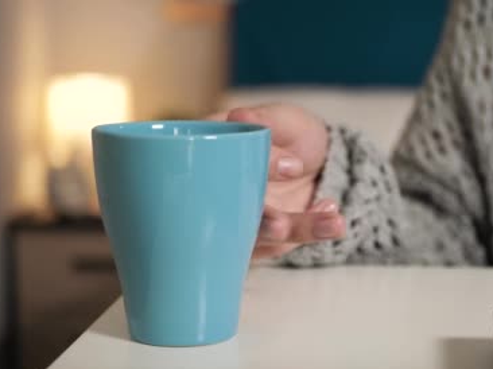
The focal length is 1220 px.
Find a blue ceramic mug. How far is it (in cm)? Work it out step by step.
Pixel: (182, 221)
Endpoints: (179, 121), (185, 345)
Apparent span = √((185 - 179)² + (345 - 121)²) = 224 px
Physical span ≈ 10.9 cm
Depth = focal length × physical span / apparent span = 1220 × 10.9 / 224 = 59.4 cm
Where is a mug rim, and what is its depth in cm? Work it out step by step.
Pixel: (177, 136)
Endpoints: (92, 129), (268, 129)
Apparent span = 268 - 92 = 176 px
Physical span ≈ 8.7 cm
Depth = focal length × physical span / apparent span = 1220 × 8.7 / 176 = 60.3 cm
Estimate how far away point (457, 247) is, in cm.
81.0
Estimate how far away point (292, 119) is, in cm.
71.1
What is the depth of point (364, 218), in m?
0.732
